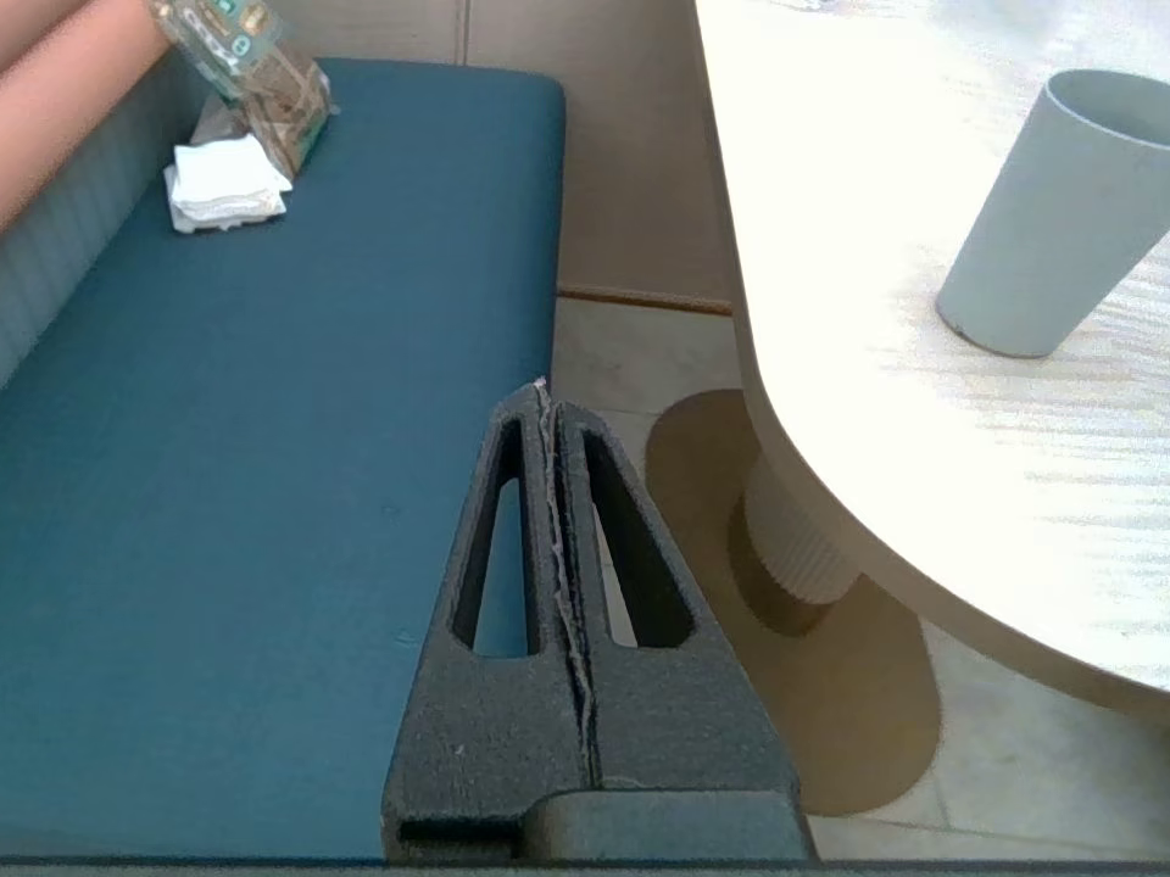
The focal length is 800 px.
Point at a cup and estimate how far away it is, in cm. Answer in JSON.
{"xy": [1076, 225], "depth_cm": 33.3}
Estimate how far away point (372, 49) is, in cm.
139.5
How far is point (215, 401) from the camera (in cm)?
76.7
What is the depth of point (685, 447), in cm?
139.1
